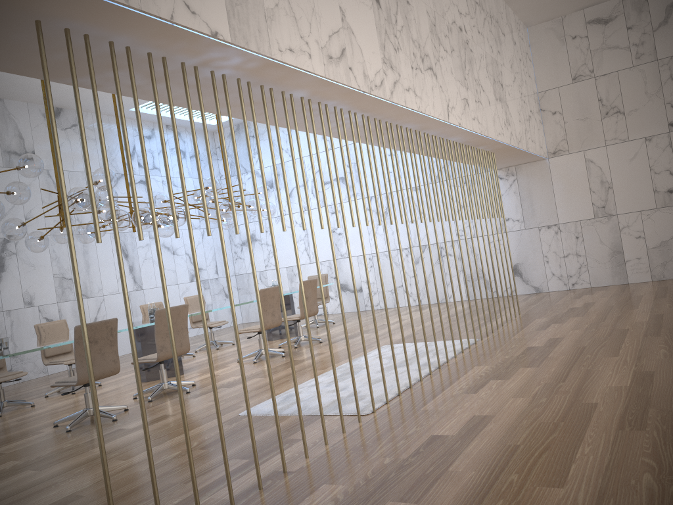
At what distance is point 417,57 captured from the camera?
5.70 metres

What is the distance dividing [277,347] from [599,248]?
6092 mm

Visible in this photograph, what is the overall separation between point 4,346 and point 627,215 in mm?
9798

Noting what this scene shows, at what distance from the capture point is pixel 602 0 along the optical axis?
10.2m

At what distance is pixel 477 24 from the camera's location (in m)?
7.87

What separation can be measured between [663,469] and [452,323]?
6.08 metres

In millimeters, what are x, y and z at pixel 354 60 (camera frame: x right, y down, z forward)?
(140, -1483, 4511)

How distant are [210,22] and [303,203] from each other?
1072cm

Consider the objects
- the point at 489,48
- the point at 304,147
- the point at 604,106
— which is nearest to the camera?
the point at 489,48

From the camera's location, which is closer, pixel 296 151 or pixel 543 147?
pixel 543 147

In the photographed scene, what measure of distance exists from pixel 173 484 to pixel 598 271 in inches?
361

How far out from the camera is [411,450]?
3.58 m

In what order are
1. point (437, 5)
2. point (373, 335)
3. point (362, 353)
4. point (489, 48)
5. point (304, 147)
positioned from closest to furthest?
point (437, 5) < point (362, 353) < point (489, 48) < point (373, 335) < point (304, 147)

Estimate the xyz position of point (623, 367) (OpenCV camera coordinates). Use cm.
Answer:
(233, 94, 473)

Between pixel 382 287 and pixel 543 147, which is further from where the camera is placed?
pixel 543 147

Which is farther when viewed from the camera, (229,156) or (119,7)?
(229,156)

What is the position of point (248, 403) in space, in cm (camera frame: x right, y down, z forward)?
(-50, 86, 332)

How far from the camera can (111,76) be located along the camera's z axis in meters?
3.44

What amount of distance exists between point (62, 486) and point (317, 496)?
1.97 metres

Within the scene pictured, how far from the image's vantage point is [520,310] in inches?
359

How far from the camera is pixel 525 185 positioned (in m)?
11.2

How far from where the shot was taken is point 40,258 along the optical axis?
10.6m

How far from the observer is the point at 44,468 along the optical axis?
14.6 feet
